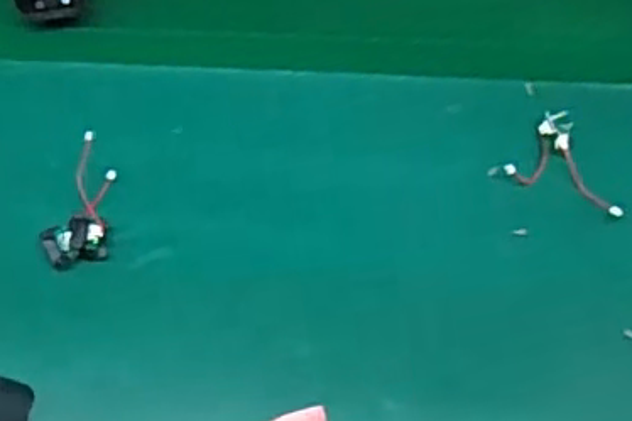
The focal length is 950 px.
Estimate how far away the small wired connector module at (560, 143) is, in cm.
49.6
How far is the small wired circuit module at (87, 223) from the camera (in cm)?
49.1
